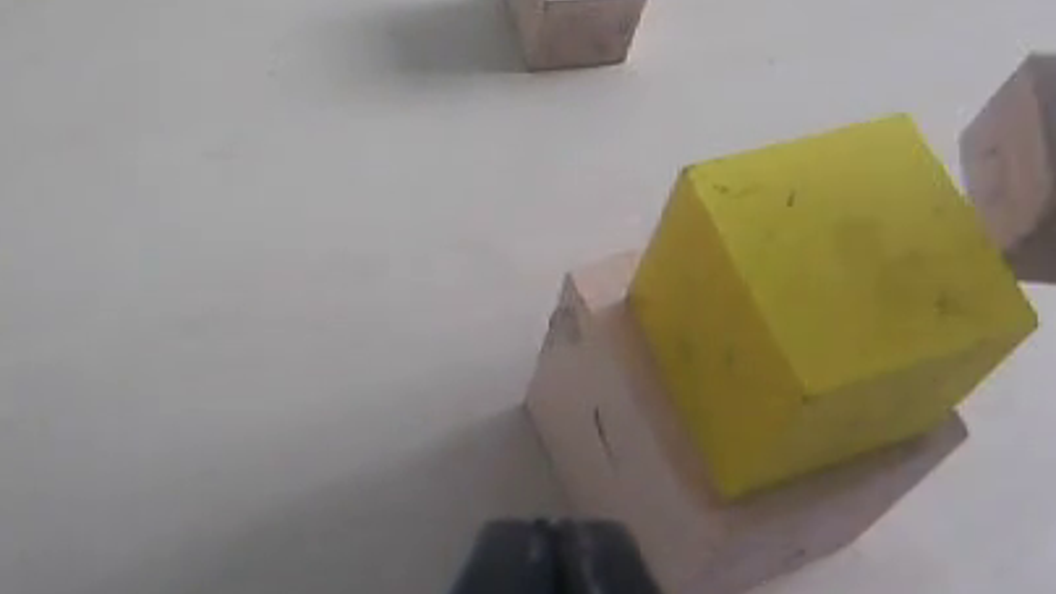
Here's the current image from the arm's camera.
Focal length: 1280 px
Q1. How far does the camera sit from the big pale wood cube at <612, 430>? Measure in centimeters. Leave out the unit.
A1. 33.8

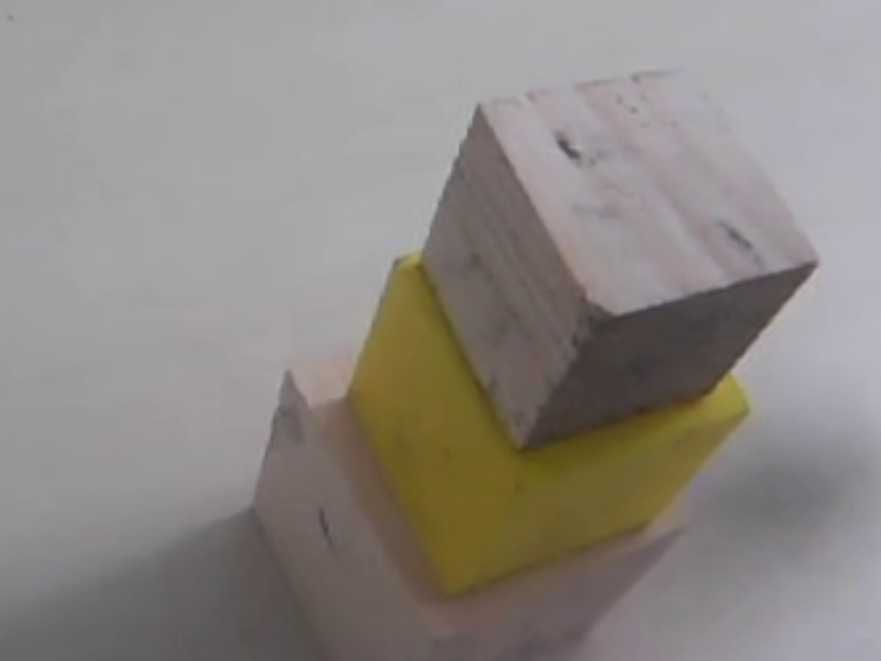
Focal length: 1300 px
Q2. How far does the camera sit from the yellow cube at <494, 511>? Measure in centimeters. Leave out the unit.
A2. 27.0

